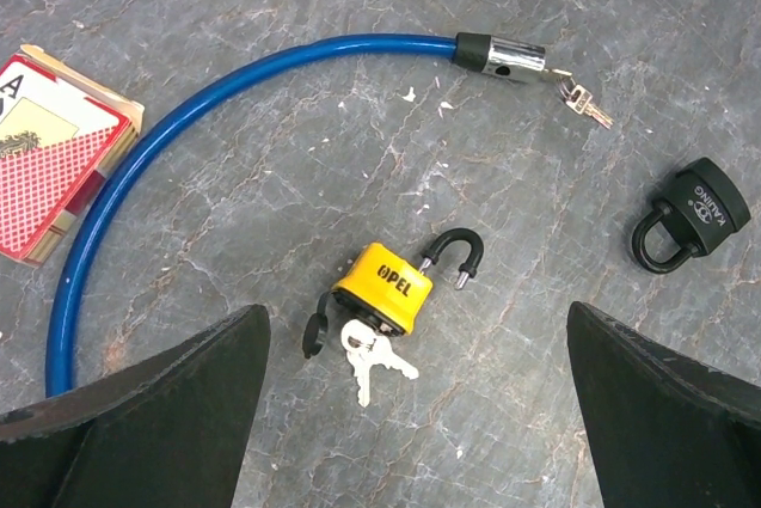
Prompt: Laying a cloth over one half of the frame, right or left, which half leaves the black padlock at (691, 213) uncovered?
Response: left

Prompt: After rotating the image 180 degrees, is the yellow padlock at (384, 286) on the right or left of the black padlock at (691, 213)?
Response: right

